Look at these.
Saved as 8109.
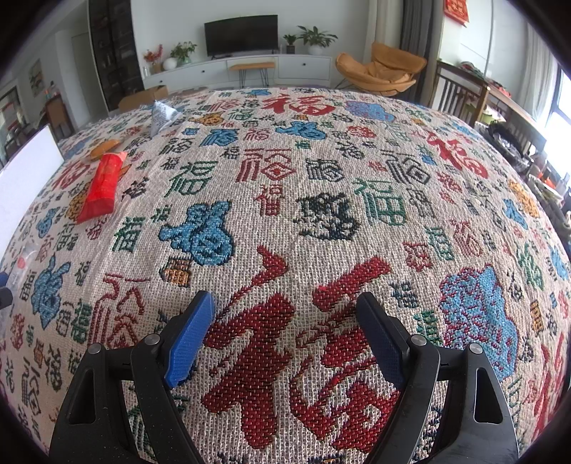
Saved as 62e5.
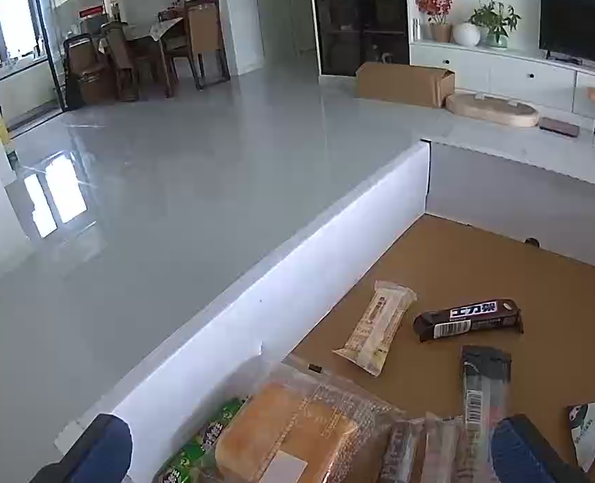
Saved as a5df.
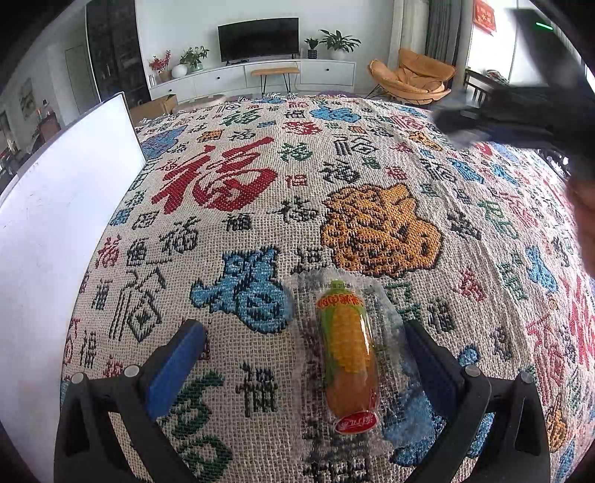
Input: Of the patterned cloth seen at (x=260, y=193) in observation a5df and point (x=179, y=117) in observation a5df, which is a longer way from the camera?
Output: Of the patterned cloth seen at (x=260, y=193) in observation a5df and point (x=179, y=117) in observation a5df, the more distant from the viewpoint is point (x=179, y=117) in observation a5df.
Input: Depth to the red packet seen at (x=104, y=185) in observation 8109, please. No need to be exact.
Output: Looking through the camera, the red packet seen at (x=104, y=185) in observation 8109 is about 162 mm away.
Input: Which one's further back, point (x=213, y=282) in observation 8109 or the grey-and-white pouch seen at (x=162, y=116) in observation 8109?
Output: Between the grey-and-white pouch seen at (x=162, y=116) in observation 8109 and point (x=213, y=282) in observation 8109, the one that lies farther from the camera is the grey-and-white pouch seen at (x=162, y=116) in observation 8109.
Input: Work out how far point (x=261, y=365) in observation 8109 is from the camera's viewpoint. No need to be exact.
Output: In camera coordinates, point (x=261, y=365) in observation 8109 has a depth of 99 mm.
